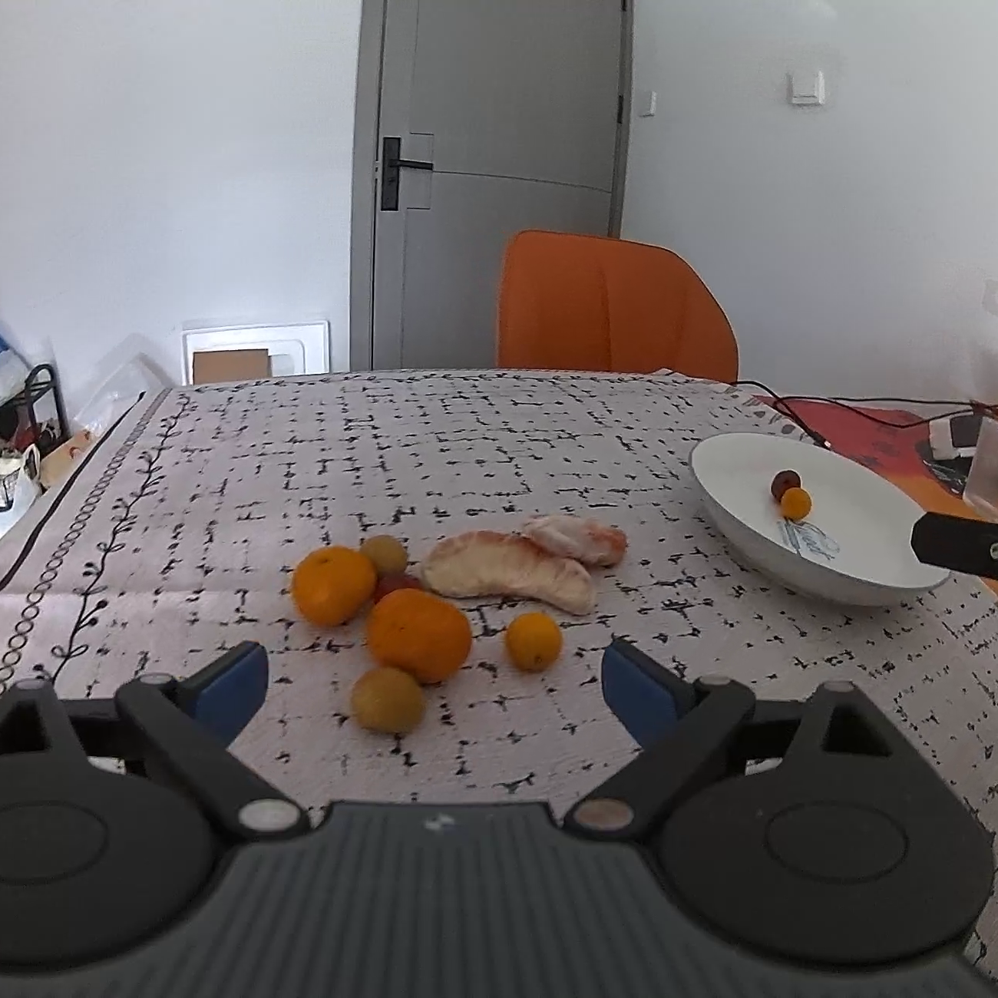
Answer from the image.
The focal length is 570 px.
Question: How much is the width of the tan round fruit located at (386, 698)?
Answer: Just about 2.8 centimetres.

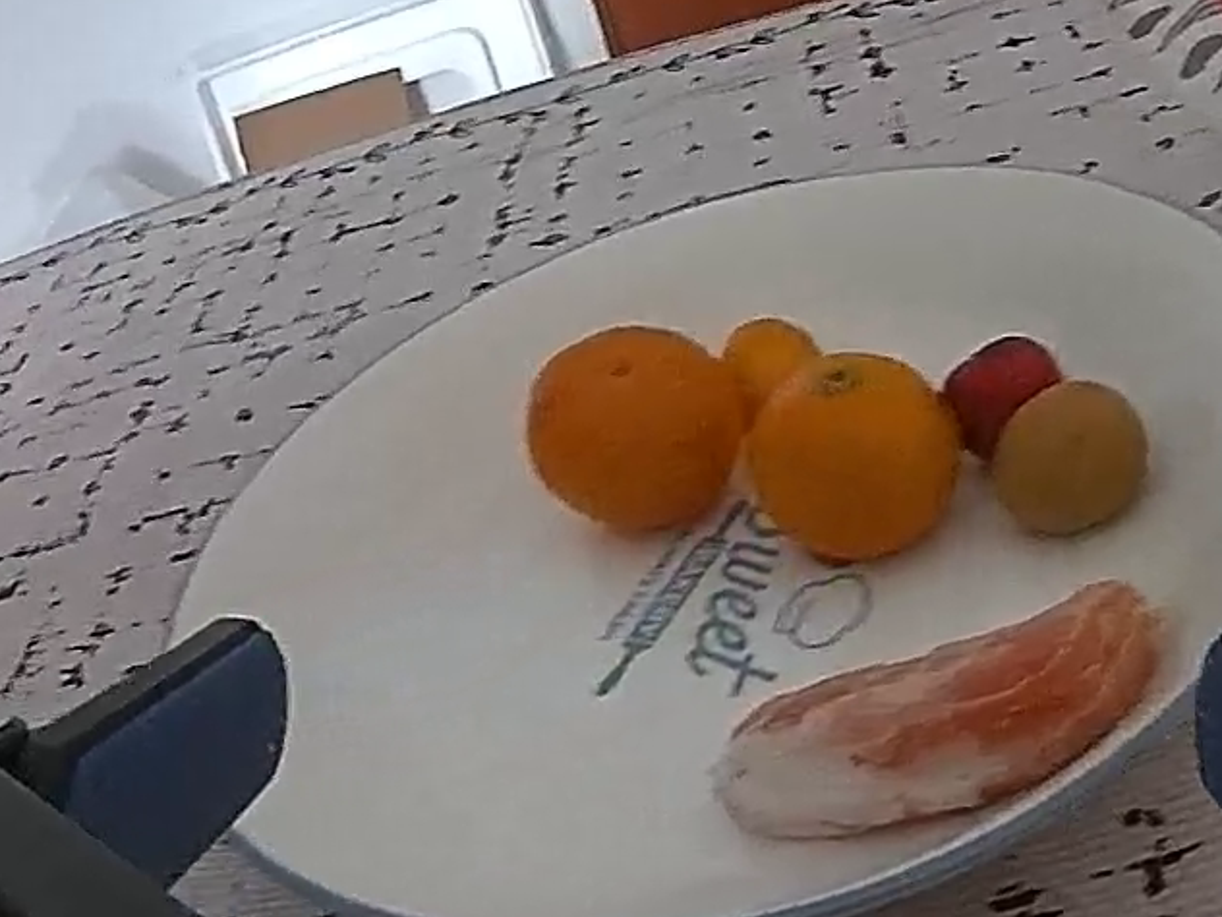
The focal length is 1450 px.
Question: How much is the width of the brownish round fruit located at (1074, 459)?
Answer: Just about 2.8 centimetres.

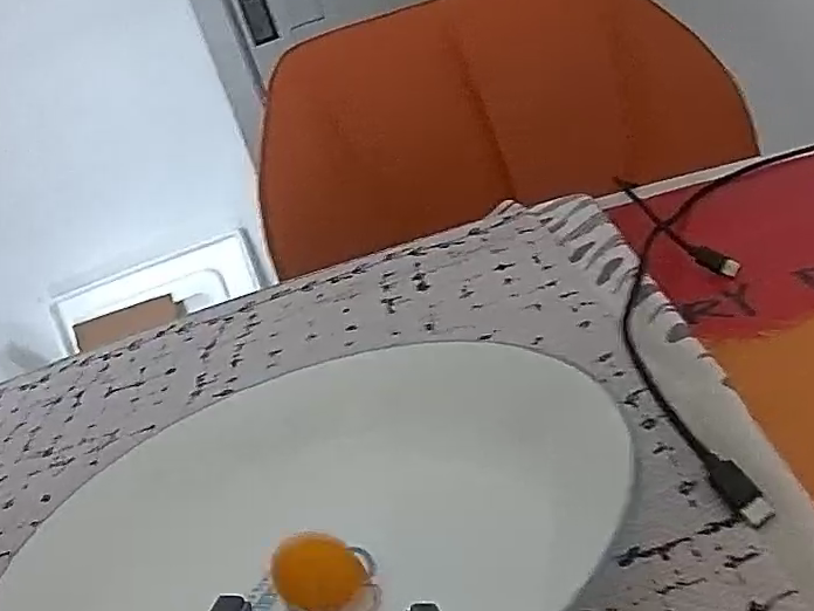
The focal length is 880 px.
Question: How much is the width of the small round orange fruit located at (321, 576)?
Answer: Just about 2.7 centimetres.

